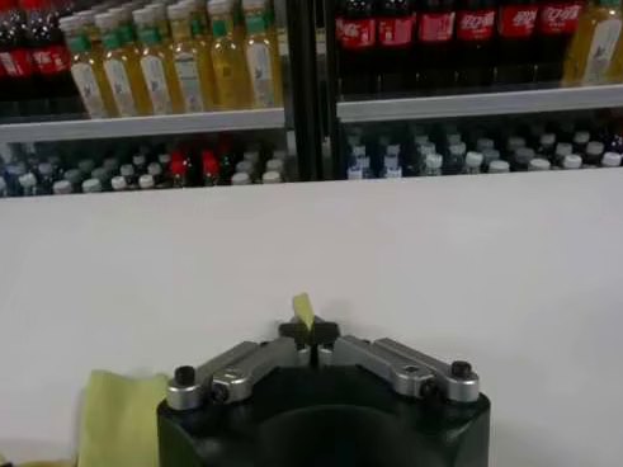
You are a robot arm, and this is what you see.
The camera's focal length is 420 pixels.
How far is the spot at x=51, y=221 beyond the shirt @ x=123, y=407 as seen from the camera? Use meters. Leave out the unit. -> 0.156
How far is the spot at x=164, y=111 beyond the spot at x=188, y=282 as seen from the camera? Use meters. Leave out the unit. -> 0.589
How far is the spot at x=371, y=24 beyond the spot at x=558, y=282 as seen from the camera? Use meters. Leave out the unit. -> 0.517
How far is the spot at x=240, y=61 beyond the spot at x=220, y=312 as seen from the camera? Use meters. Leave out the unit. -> 0.571
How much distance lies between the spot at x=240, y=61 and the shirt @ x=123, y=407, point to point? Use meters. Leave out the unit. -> 0.748
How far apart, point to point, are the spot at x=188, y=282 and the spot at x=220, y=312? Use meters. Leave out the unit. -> 0.040
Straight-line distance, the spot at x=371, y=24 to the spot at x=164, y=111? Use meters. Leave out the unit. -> 0.439
